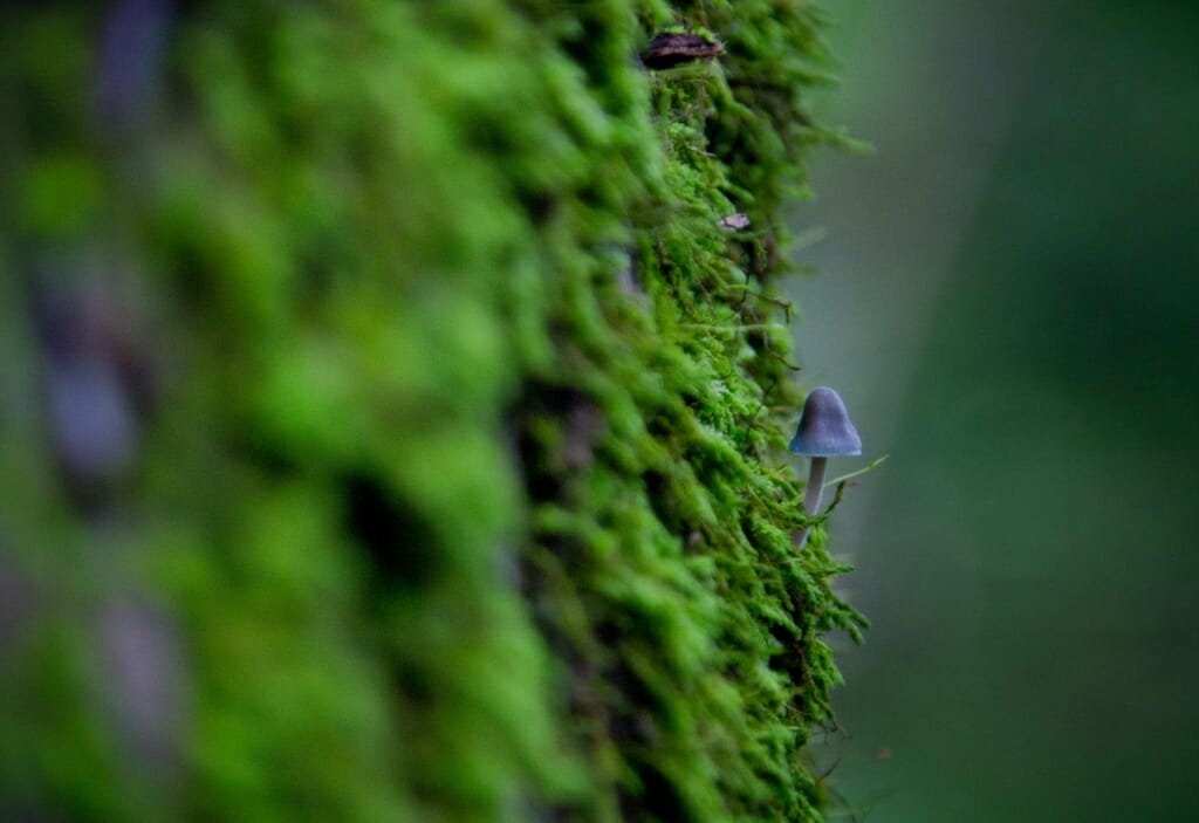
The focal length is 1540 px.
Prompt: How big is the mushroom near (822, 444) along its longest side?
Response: 20 mm

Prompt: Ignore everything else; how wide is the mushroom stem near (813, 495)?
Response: 2 mm

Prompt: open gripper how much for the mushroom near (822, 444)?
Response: 9 mm

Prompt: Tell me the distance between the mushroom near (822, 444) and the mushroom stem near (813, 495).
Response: 7 mm

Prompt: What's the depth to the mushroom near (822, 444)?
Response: 191 mm

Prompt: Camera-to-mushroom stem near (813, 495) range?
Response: 191 mm

